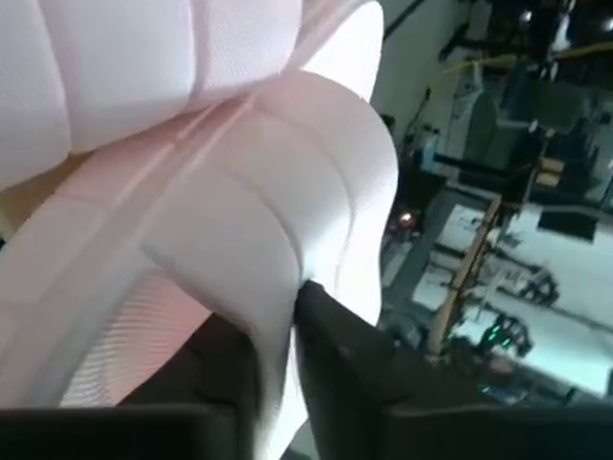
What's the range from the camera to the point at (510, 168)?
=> 3.98 m.
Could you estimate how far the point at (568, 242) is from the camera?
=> 4.12 m.
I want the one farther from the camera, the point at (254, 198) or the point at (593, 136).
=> The point at (593, 136).
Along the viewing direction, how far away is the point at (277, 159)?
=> 0.11 m.
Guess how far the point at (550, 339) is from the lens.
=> 3.85 m.
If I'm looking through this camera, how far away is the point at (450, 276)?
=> 3.52 m.
